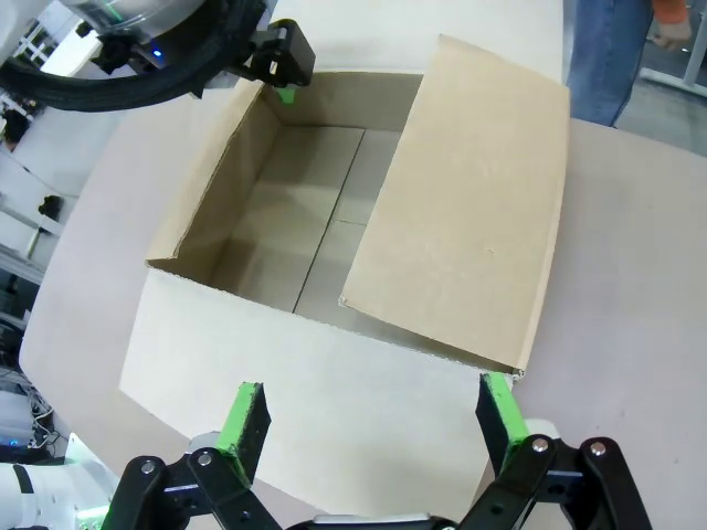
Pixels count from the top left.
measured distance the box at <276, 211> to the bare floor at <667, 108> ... 166.9 cm
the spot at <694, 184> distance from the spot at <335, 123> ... 43.2 cm
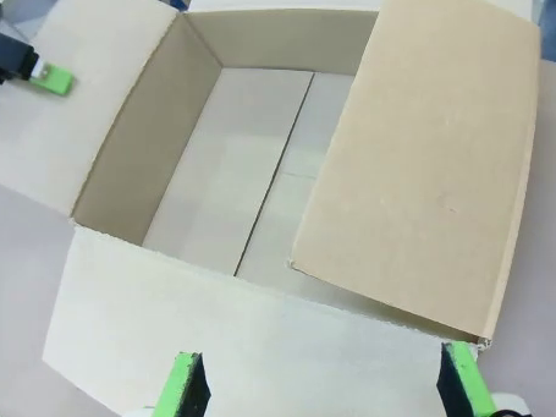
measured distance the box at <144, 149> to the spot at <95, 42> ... 12.2 cm
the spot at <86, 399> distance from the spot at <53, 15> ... 39.8 cm
